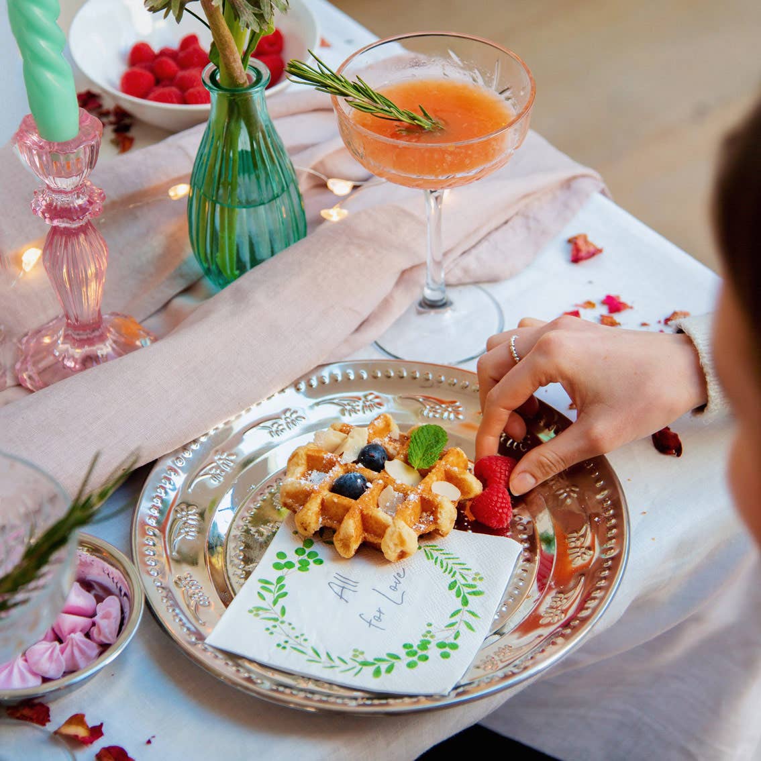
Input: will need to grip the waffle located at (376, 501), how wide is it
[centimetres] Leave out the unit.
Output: 9.1
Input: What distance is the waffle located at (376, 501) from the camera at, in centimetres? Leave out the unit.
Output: 65.6
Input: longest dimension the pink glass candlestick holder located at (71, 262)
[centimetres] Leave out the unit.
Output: 13.4
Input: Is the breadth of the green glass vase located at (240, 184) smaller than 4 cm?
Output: nope
